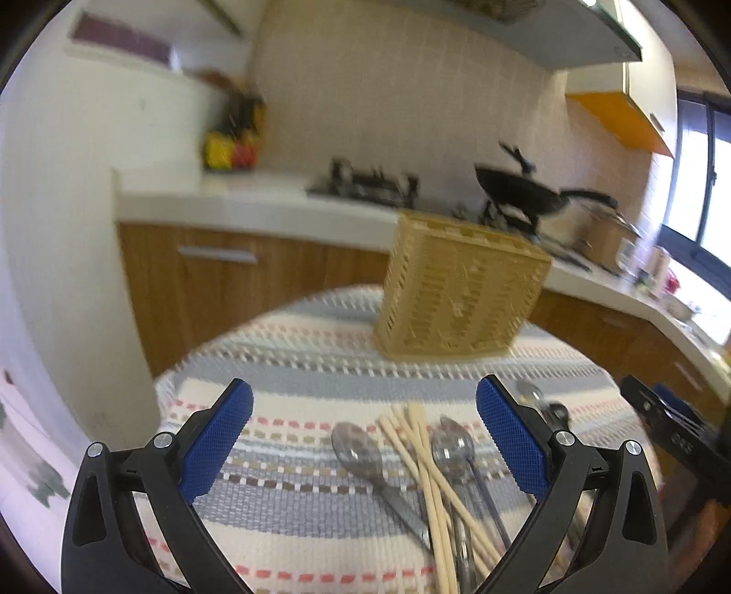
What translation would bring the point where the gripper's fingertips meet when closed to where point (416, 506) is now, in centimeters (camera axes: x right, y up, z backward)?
(3.8, -11.2, -3.2)

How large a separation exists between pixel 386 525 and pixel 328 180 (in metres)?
0.742

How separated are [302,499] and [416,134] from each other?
1017mm

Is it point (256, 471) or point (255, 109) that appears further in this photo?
point (255, 109)

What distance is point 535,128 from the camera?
2.687 feet

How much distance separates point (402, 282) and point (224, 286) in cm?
32.3

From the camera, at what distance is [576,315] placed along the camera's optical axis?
1.789ft

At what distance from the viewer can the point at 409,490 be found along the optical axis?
0.569 ft

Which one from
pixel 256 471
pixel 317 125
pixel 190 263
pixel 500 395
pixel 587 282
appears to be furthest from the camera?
pixel 317 125

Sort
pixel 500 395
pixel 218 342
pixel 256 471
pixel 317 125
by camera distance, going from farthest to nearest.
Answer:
pixel 317 125 → pixel 218 342 → pixel 256 471 → pixel 500 395

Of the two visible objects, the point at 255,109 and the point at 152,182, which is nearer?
the point at 152,182

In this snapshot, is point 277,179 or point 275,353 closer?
point 275,353

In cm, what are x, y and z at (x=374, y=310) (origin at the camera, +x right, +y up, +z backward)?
(1.4, -1.0, -38.1)

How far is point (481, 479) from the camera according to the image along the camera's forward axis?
0.185m

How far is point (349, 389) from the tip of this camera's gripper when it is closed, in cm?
13.4

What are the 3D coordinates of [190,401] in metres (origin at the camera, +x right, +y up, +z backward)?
(-0.150, -0.085, -0.198)

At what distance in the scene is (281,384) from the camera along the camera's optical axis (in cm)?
24.1

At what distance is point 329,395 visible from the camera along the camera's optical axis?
243mm

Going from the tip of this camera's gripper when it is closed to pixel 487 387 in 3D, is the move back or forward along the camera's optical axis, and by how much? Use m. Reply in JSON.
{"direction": "back", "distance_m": 0.031}

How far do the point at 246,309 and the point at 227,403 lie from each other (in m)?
0.408

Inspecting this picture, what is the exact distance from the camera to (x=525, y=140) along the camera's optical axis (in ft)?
2.779

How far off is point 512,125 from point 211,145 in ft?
3.426

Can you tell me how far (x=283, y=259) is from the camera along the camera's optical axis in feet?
1.387

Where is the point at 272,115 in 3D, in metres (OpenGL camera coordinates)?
(-0.315, 0.634, -0.762)

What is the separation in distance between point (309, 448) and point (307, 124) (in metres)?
0.943

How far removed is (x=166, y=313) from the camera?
0.450 m

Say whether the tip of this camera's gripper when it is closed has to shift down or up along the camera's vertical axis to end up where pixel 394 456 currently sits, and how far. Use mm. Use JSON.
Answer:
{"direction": "down", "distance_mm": 88}
